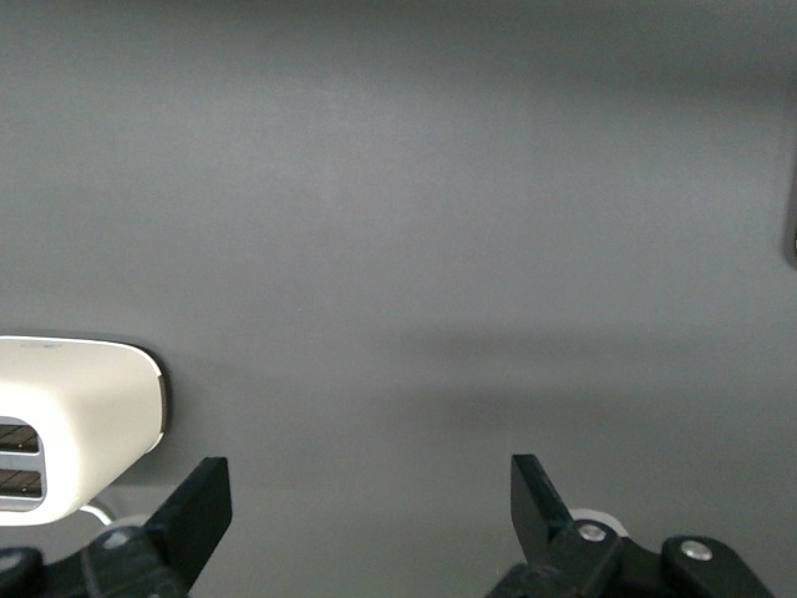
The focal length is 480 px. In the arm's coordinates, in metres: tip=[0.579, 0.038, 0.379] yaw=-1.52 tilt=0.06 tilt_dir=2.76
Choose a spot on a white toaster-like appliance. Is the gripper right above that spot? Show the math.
White toaster-like appliance: pixel (75, 399)
Going straight down, the gripper lands at: (401, 312)
Gap right in the image ≈ -0.286 m
Gap up in the image ≈ -0.051 m
Image right, in the arm's axes = (cos(yaw), sin(yaw)) = (cos(-1.52), sin(-1.52)) = (0.051, -0.999)
Image up, in the arm's axes = (-sin(yaw), cos(yaw)) = (0.999, 0.051)
Move = gap right * image right + gap up * image up = -0.286 * (0.051, -0.999) + (-0.051) * (0.999, 0.051) = (-0.066, 0.283) m
Target = tip + move = (0.579, 0.038) + (-0.066, 0.283) = (0.513, 0.321) m
Distance to move = sqrt((-0.066)^2 + 0.283^2) = 0.291 m
Lined up (within 0.02 m)? 0.291 >= 0.02, so no
